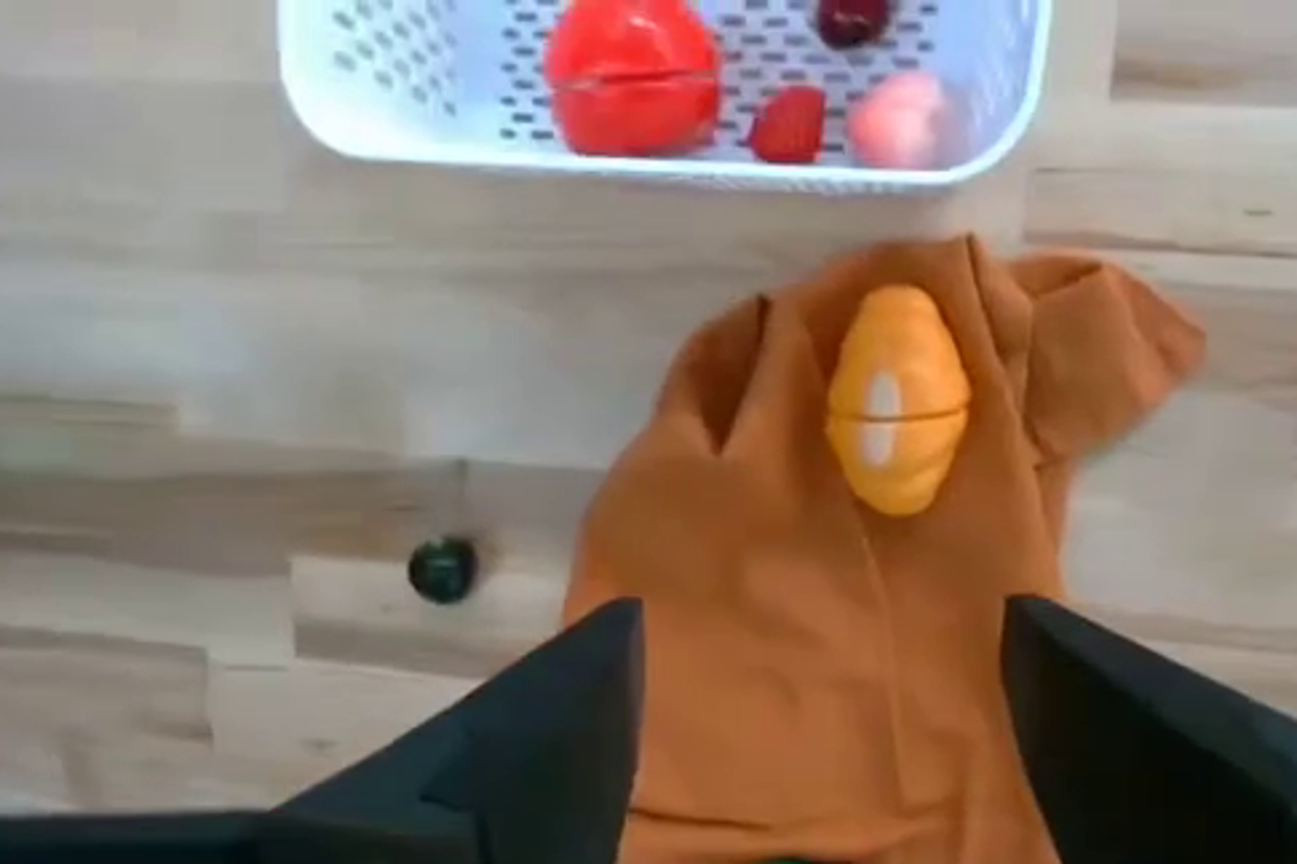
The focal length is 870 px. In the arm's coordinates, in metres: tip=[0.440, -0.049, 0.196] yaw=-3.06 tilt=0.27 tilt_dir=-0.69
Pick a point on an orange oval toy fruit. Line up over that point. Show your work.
Orange oval toy fruit: pixel (897, 397)
Spot straight below the gripper: (895, 454)
Gap right in the picture ≈ 0.000 m
Gap up in the picture ≈ 0.018 m
Picture right, in the arm's axes = (cos(yaw), sin(yaw)) = (cos(-3.06), sin(-3.06)) = (-0.997, -0.082)
Picture up, in the arm's axes = (-sin(yaw), cos(yaw)) = (0.082, -0.997)
Move = gap right × picture right + gap up × picture up = 0.000 × (-0.997, -0.082) + 0.018 × (0.082, -0.997) = (0.001, -0.018) m
Goal = tip + move = (0.440, -0.049) + (0.001, -0.018) = (0.441, -0.067) m
Distance to move = √(0.001² + (-0.018)²) = 0.018 m
Lined up before moving (within 0.02 m)? 0.018 < 0.02, so yes
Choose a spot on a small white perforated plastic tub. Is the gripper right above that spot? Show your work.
Small white perforated plastic tub: pixel (482, 81)
Spot straight below the gripper: (895, 454)
Gap right in the picture ≈ -0.144 m
Gap up in the picture ≈ 0.123 m
Picture right, in the arm's axes = (cos(yaw), sin(yaw)) = (cos(-3.06), sin(-3.06)) = (-0.997, -0.082)
Picture up, in the arm's axes = (-sin(yaw), cos(yaw)) = (0.082, -0.997)
Move = gap right × picture right + gap up × picture up = -0.144 × (-0.997, -0.082) + 0.123 × (0.082, -0.997) = (0.154, -0.111) m
Goal = tip + move = (0.440, -0.049) + (0.154, -0.111) = (0.594, -0.160) m
Distance to move = √(0.154² + (-0.111)²) = 0.190 m
Lined up (within 0.02 m)? 0.190 ≥ 0.02, so no
